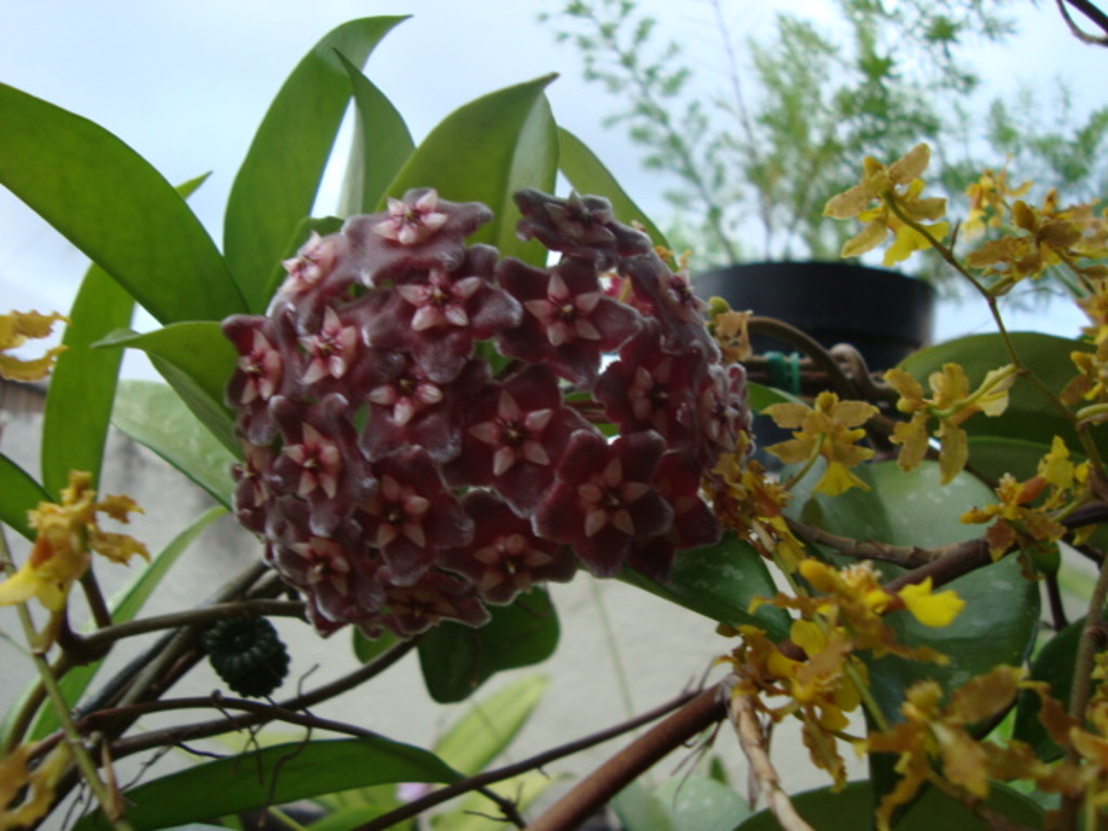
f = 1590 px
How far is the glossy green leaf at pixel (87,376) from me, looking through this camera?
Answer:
~0.266 m
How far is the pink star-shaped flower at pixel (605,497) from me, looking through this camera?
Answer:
~0.210 m
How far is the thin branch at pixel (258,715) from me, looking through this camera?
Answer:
~0.244 m
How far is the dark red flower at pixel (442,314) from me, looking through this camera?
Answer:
~0.210 m
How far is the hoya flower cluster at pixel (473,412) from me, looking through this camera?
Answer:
~0.211 m
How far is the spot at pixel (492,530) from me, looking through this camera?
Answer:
~0.216 m
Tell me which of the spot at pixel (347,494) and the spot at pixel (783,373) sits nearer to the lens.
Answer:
the spot at pixel (347,494)
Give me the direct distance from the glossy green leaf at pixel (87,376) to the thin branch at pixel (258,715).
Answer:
~0.066 m
